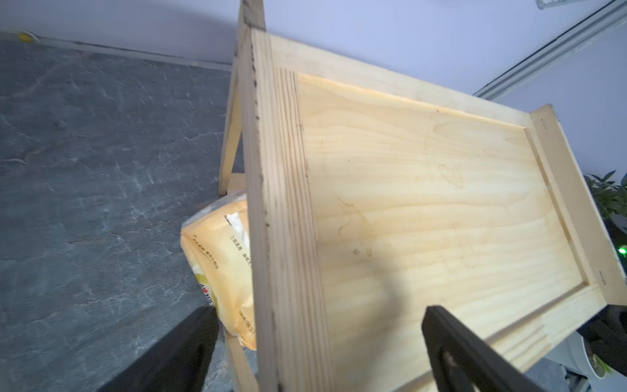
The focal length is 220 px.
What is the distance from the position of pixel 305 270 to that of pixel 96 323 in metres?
0.258

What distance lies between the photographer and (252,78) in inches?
3.46

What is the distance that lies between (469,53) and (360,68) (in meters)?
0.523

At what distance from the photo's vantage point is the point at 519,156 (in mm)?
200

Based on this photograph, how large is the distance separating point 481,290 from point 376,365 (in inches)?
3.33

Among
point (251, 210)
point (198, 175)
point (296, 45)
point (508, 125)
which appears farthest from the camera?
point (198, 175)

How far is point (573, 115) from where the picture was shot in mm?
514

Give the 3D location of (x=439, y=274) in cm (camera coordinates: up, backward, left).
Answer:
(-4.1, -11.9, -6.7)

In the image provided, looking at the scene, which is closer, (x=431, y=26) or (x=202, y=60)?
(x=202, y=60)

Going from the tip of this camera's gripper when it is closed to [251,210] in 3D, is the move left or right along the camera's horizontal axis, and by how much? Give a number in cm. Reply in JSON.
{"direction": "left", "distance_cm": 2.4}

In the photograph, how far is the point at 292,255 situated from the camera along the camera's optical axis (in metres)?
0.078

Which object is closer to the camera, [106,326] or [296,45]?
[296,45]

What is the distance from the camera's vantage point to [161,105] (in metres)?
0.283

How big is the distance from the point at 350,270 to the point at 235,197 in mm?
181

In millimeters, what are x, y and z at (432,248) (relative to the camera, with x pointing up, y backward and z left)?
(-29, -122, -65)

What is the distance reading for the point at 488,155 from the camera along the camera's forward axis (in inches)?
6.92

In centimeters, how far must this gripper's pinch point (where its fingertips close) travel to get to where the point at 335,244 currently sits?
3.1

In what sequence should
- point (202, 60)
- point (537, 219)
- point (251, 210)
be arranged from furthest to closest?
point (202, 60) > point (537, 219) > point (251, 210)

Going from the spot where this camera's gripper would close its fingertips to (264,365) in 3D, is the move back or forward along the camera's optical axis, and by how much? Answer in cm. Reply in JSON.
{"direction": "back", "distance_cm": 2.6}

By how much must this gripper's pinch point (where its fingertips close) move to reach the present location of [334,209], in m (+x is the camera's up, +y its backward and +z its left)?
(0.044, -0.006, -0.009)

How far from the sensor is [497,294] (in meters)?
0.136

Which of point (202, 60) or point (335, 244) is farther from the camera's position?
point (202, 60)

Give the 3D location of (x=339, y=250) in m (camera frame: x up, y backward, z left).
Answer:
(-0.023, -0.096, -0.010)

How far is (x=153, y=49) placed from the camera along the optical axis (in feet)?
0.993

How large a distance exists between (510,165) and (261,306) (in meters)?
0.224

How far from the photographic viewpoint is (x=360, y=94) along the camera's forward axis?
0.130 metres

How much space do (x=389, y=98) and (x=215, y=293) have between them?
21.2cm
